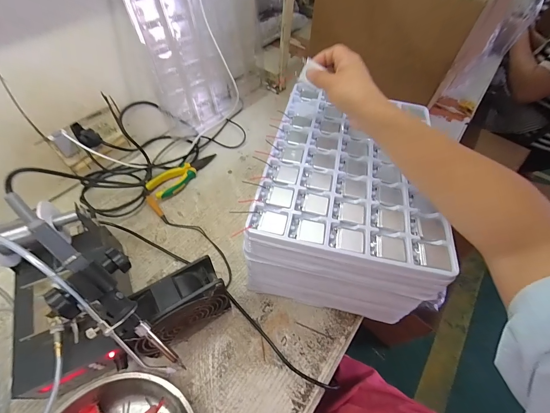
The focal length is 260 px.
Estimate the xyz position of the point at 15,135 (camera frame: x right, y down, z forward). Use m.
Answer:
(-0.397, -0.108, 0.410)

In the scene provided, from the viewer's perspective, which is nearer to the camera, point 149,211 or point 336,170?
point 336,170

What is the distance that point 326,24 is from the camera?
0.68m

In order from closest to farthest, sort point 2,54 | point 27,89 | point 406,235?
point 406,235 < point 2,54 < point 27,89

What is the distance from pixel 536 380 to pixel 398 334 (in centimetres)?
78.9

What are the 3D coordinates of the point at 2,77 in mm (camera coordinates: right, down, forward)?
(-364, -172, 359)

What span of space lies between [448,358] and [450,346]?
0.137ft

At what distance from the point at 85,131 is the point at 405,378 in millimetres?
1151

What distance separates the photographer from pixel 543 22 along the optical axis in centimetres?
101.4

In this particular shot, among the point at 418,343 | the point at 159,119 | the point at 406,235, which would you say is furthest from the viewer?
the point at 418,343

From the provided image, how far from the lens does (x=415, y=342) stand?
871mm

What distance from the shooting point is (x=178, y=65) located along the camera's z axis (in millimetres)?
520

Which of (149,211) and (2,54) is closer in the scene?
(2,54)

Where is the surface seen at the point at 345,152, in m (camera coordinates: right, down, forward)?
(0.102, -0.077, 0.380)

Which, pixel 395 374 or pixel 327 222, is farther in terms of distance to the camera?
pixel 395 374

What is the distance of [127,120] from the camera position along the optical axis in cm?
52.7

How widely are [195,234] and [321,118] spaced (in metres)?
0.29

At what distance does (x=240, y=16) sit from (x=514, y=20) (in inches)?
24.03

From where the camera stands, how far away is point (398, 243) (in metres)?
0.30

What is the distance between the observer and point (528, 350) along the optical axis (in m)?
0.20

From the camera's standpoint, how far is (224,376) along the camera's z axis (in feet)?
1.15

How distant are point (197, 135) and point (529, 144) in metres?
1.06

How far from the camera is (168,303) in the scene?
285 millimetres
